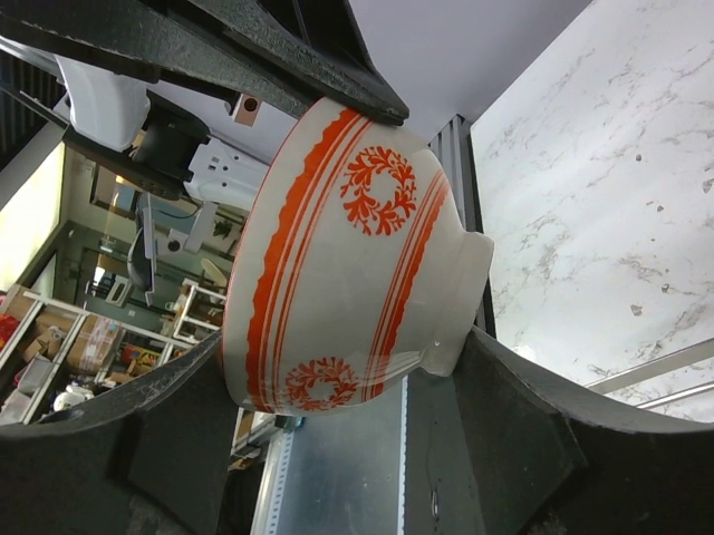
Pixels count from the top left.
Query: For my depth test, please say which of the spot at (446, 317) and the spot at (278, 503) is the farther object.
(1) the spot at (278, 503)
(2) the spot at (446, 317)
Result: 1
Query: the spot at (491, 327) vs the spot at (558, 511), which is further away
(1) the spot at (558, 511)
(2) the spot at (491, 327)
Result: 2
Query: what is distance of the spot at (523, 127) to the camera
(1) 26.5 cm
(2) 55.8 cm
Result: 2
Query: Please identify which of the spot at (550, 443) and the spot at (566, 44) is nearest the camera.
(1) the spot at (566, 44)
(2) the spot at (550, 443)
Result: 2
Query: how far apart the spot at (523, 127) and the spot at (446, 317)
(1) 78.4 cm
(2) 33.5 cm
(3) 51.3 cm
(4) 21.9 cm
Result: 3
